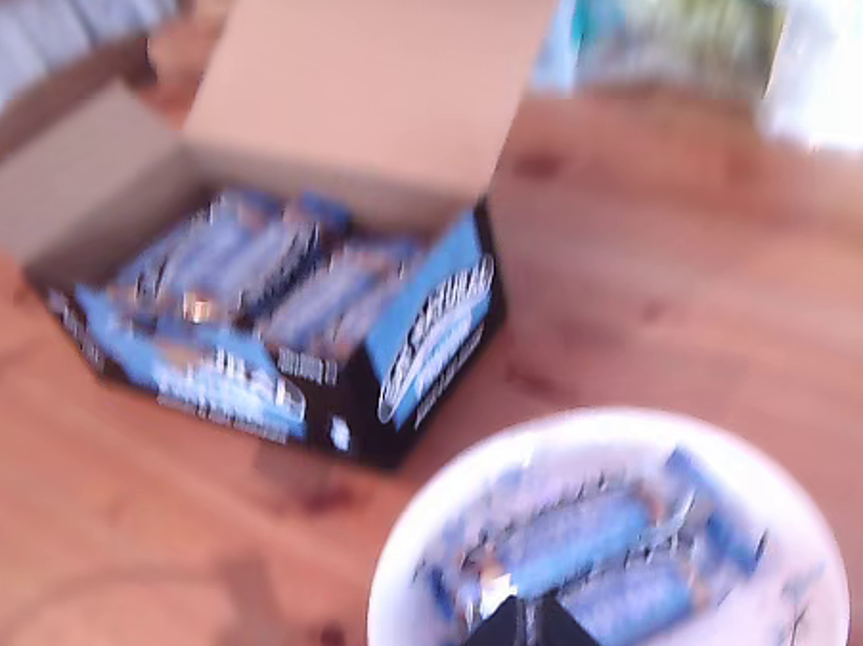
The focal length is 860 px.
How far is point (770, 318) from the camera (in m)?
0.502
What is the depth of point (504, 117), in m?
0.476
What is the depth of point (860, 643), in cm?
36.2
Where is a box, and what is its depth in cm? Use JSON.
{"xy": [364, 92], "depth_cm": 51.6}
